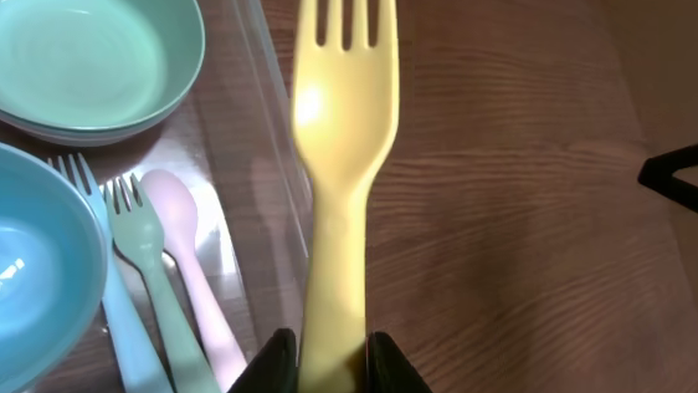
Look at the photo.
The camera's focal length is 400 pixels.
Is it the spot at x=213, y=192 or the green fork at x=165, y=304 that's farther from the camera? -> spot at x=213, y=192
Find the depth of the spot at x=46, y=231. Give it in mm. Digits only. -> 186
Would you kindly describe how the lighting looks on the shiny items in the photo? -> The light leaves bright, glossy reflections on some of the shiny surfaces.
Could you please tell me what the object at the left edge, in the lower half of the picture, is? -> A blue bowl
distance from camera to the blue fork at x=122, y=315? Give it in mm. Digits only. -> 216
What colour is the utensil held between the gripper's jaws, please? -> Pale yellow
